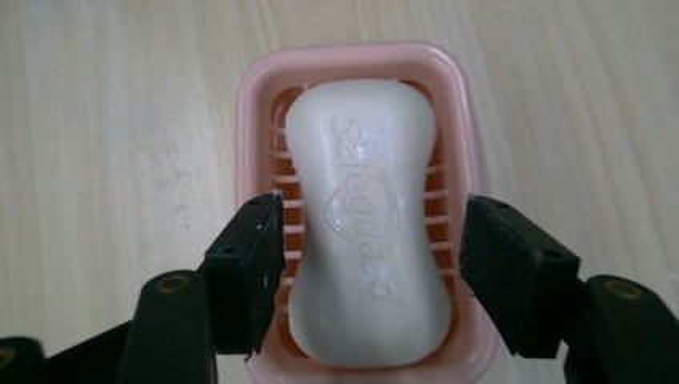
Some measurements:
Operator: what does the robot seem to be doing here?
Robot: It looks to be lining up its gripper to grasp the soap or its dish.
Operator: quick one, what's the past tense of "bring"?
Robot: Brought
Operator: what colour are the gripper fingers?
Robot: Black
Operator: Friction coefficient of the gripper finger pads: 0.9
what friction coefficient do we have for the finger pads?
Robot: The finger pads' friction coefficient is 0.9.
Operator: Check whether the distance from the camera to pixel x=345, y=268 is below 9 inches. Reply YES or NO.
Robot: YES
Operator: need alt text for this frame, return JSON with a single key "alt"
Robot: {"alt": "A white bar of Safeguard soap in a pink soap dish on a pale wood-grain surface, with black gripper fingers on either side"}
Operator: Please give distance of pixel x=678, y=122 from the glossy pink plastic soap dish near x=462, y=120. Measure in inches. Round it.
Robot: 4 inches
Operator: Pixel x=204, y=178 is how far from pixel x=265, y=178 (inches)? Round it.
Robot: 2 inches
